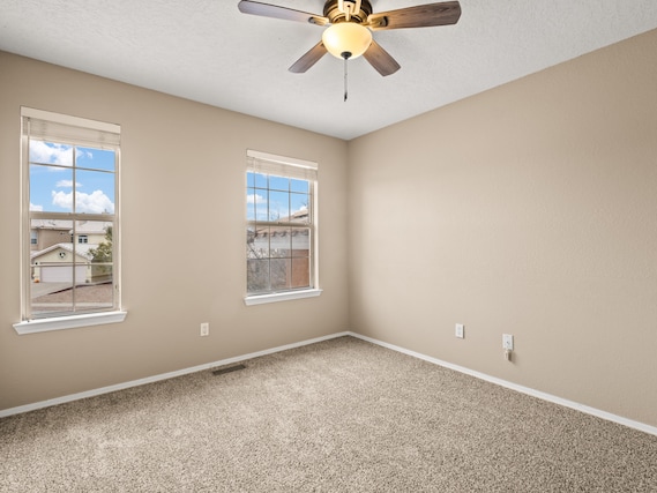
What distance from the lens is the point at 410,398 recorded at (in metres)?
2.70

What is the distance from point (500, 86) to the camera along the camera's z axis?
2.96 metres

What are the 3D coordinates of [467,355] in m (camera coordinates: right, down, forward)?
(1.29, 1.01, 3.23)

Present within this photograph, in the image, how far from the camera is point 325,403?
2.62 m

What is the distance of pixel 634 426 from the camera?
2292 mm

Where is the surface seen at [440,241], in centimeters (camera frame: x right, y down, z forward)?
(112, -5, 347)

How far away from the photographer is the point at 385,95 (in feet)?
10.3

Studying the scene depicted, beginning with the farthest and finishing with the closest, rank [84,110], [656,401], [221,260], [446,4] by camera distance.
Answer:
[221,260]
[84,110]
[656,401]
[446,4]

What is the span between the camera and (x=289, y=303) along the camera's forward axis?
12.9 feet

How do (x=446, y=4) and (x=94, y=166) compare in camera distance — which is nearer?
(x=446, y=4)

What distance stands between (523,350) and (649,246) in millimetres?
1139

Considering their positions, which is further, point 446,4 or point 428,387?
point 428,387

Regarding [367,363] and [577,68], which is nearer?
[577,68]

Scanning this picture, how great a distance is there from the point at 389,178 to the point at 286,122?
1.32 meters

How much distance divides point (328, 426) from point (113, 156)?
271cm

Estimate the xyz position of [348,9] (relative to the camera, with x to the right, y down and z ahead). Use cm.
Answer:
(10, -125, 182)

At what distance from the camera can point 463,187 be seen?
3266 millimetres

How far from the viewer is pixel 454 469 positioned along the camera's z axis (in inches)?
73.4

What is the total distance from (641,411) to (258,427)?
2.50 meters

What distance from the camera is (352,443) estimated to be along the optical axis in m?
2.10

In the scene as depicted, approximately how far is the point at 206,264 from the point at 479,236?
2.57 metres

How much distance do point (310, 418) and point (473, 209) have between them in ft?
7.43

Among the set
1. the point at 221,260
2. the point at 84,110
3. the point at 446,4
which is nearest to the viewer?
the point at 446,4
